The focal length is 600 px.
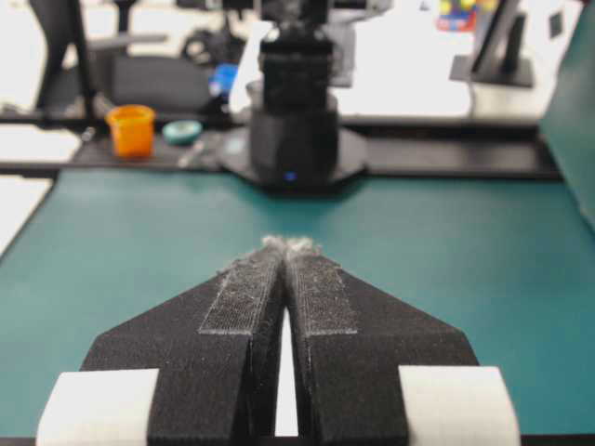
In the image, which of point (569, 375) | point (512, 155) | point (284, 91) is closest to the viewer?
point (569, 375)

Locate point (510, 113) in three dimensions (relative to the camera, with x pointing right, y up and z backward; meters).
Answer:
(0.381, 0.207, -1.061)

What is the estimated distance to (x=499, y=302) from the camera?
60.9 centimetres

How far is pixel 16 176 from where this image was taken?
82.8 cm

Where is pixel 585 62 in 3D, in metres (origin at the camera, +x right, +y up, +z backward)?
(0.354, 0.206, -0.734)

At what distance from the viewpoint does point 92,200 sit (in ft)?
2.481

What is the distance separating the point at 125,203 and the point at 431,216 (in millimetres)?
382

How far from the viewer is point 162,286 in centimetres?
61.1

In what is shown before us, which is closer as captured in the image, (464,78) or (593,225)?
(593,225)

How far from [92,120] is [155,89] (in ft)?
2.688

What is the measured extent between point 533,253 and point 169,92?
4.235 ft

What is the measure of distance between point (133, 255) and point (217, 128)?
0.355m

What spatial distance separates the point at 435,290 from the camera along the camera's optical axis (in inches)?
24.49

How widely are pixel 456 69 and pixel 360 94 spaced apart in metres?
0.288

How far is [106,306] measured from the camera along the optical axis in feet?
1.911

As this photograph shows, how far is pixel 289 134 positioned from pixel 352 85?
44.5 cm

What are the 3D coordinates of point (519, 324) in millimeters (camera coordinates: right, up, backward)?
(216, -89, -580)

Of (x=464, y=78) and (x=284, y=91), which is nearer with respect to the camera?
(x=284, y=91)

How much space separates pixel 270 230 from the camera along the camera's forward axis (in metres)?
0.708

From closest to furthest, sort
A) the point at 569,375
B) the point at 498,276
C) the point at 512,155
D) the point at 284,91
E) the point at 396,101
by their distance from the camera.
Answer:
the point at 569,375
the point at 498,276
the point at 284,91
the point at 512,155
the point at 396,101

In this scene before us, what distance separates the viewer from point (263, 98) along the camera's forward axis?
2.460ft

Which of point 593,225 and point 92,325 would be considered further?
point 593,225

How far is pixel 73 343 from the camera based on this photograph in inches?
21.20
